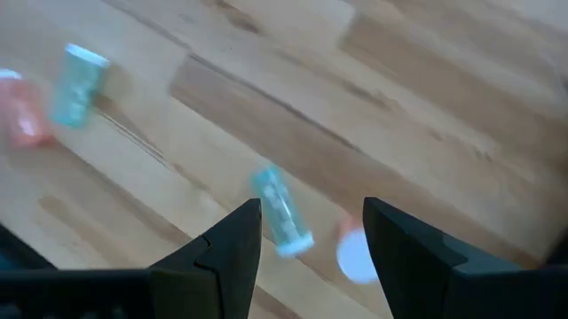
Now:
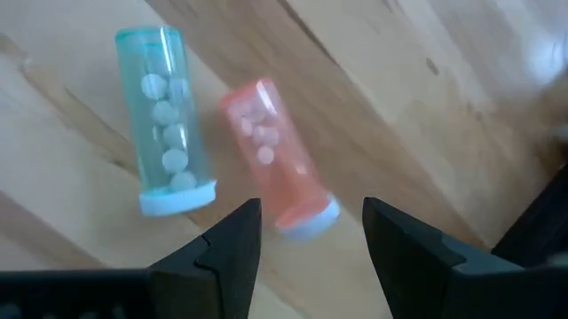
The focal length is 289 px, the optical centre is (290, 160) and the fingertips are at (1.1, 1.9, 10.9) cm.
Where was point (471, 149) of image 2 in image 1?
[491, 182]
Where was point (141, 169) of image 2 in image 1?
[275, 235]
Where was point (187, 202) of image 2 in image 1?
[296, 247]
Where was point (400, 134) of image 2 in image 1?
[422, 184]
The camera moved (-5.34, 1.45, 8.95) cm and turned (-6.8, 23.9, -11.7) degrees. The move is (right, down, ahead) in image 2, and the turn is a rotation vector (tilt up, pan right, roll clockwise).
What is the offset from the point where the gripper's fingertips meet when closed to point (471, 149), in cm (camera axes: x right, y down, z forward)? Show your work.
In image 1: (491, 182)
Lens distortion: small
Without the rotation = (491, 182) rotated by (6.8, -23.9, 11.7) degrees = (342, 169)
Parallax in x = 342 − 471 = -129 px
Pixels from centre = 342 − 290 = 52 px
Depth = (focal length × move right − pixels from centre × move ahead) / parallax = (289 × (-5.34) − 52 × 8.95) / (-129) = (-1543.26 − 465.4) / (-129) = -2008.66 / (-129) = 15.6 cm
Right of the camera = (x − centre x) × depth / focal length = (471 − 290) × 15.6 / 289 = 9.8 cm
Down from the camera = (y − centre y) × depth / focal length = (149 − 160) × 15.6 / 289 = -0.6 cm
Offset = (right, down, depth) − fingertips = (9.8, -0.6, 15.6) − (1.1, 1.9, 10.9) = (8.7, -2.5, 4.7) cm
Between the fingers? no
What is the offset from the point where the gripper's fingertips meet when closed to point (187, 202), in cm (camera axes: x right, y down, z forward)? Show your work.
In image 1: (296, 247)
Lens distortion: small
Without the rotation = (296, 247) rotated by (6.8, -23.9, 11.7) degrees = (155, 203)
Parallax in x = 155 − 187 = -32 px
Pixels from centre = 155 − 290 = -135 px
Depth = (focal length × move right − pixels from centre × move ahead) / parallax = (289 × (-5.34) − (-135) × 8.95) / (-32) = (-1543.26 − (-1208.25)) / (-32) = -335.01 / (-32) = 10.5 cm
Right of the camera = (x − centre x) × depth / focal length = (187 − 290) × 10.5 / 289 = -3.7 cm
Down from the camera = (y − centre y) × depth / focal length = (202 − 160) × 10.5 / 289 = 1.5 cm
Offset = (right, down, depth) − fingertips = (-3.7, 1.5, 10.5) − (1.1, 1.9, 10.9) = (-4.8, -0.4, -0.4) cm
Between the fingers? maybe
